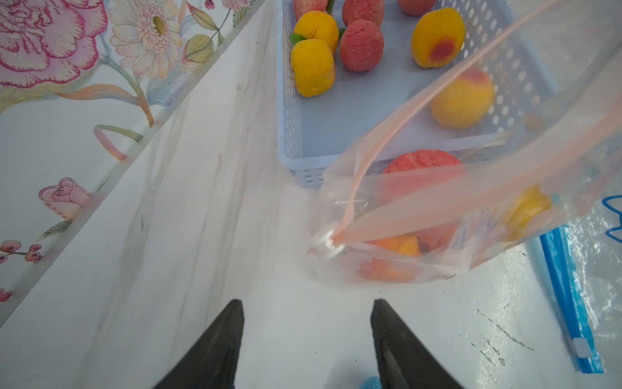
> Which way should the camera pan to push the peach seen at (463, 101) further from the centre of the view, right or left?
left
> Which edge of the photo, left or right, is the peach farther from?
left
